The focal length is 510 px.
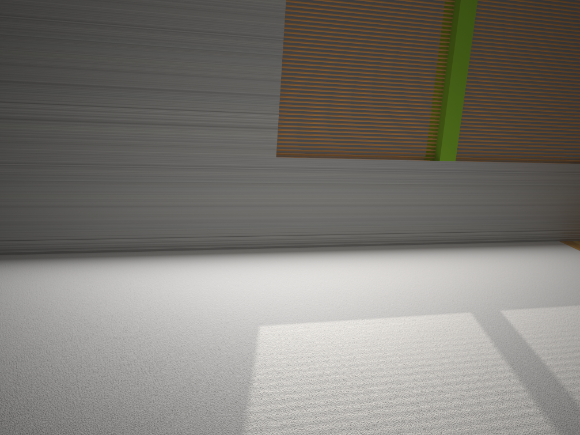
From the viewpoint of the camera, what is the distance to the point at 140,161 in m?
3.28

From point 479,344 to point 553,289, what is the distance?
1070mm

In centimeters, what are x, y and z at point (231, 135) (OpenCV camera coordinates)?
(-39, -55, 337)

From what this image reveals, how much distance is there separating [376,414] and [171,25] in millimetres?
2455

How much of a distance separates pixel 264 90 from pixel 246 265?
3.81 feet

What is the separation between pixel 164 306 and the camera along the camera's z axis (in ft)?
8.98

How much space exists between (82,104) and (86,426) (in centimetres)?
197

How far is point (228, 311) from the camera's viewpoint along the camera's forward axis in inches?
108

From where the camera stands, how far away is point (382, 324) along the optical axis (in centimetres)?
272

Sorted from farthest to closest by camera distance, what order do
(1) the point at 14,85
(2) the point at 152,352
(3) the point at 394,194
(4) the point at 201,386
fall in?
(3) the point at 394,194 > (1) the point at 14,85 > (2) the point at 152,352 > (4) the point at 201,386

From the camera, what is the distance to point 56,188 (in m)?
3.20

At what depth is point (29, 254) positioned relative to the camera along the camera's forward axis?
10.8ft

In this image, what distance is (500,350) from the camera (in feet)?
8.36

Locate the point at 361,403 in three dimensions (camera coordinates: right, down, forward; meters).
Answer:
(0.28, 0.73, 2.08)

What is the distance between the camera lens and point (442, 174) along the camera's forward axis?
386 centimetres

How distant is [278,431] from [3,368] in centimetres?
116

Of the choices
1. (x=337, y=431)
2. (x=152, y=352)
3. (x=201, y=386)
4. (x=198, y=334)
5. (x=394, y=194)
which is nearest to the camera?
(x=337, y=431)

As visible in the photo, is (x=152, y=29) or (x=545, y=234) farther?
(x=545, y=234)

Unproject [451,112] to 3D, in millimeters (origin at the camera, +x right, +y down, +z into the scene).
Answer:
(1201, -781, 3730)

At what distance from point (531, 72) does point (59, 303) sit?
12.0 feet

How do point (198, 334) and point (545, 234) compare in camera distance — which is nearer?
point (198, 334)

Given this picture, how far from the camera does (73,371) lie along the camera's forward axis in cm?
215

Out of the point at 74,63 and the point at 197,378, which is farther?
the point at 74,63
